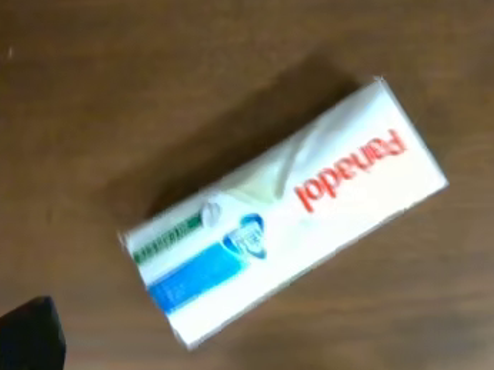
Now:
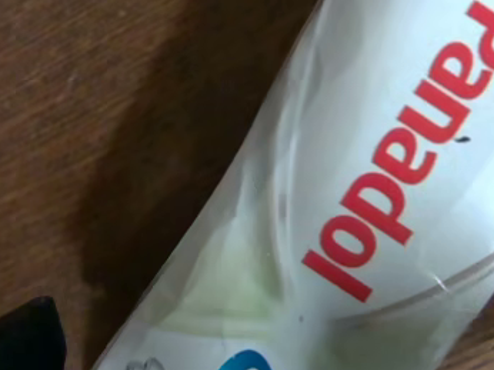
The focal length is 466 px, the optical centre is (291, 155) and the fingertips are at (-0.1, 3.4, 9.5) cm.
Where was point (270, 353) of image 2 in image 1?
[265, 217]
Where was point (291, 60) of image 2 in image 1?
[319, 119]
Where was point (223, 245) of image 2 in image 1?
[267, 170]
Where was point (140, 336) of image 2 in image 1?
[215, 193]
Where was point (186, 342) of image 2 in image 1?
[234, 201]
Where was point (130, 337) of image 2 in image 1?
[211, 195]
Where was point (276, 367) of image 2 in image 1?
[265, 224]
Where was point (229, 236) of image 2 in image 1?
[271, 168]
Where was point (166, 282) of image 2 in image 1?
[237, 175]
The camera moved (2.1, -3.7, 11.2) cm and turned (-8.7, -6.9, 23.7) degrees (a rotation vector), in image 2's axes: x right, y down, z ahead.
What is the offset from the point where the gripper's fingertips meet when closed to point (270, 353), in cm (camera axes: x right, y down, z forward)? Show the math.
In image 1: (265, 217)
Lens distortion: small
With the camera's turn undone = (265, 217) rotated by (8.7, 6.9, -23.7) degrees = (332, 142)
Shift in y = 142 - 353 = -211 px
Pixels from centre = 142 - 155 = -13 px
Depth = (focal length · move down - pixels from centre · move ahead) / shift = (466 · (-3.7) - (-13) · 11.2) / (-211) = (-1724.2 - (-145.6)) / (-211) = -1578.6 / (-211) = 7.5 cm
Right of the camera = (x - centre x) · depth / focal length = (270 - 291) · 7.5 / 466 = -0.3 cm
Down from the camera = (y - centre y) · depth / focal length = (353 - 155) · 7.5 / 466 = 3.2 cm
From the fingertips = (right, down, depth) - fingertips = (-0.3, 3.2, 7.5) - (-0.1, 3.4, 9.5) = (-0.2, -0.2, -2.0) cm
If I closed now, would that point be between the fingertips? maybe
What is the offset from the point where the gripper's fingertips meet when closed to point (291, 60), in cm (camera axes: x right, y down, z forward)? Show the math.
In image 1: (319, 119)
Lens distortion: small
With the camera's turn undone = (319, 119) rotated by (8.7, 6.9, -23.7) degrees = (343, 27)
Shift in x = 343 - 291 = 52 px
Pixels from centre = 343 - 291 = 52 px
Depth = (focal length · move right - pixels from centre · move ahead) / shift = (466 · 2.1 - 52 · 11.2) / 52 = (978.6 - 582.4) / 52 = 396.2 / 52 = 7.6 cm
Right of the camera = (x - centre x) · depth / focal length = (291 - 291) · 7.6 / 466 = 0.0 cm
Down from the camera = (y - centre y) · depth / focal length = (60 - 155) · 7.6 / 466 = -1.5 cm
From the fingertips = (right, down, depth) - fingertips = (0.0, -1.5, 7.6) - (-0.1, 3.4, 9.5) = (0.1, -4.9, -1.9) cm
If I closed now, would that point be between the fingertips? no
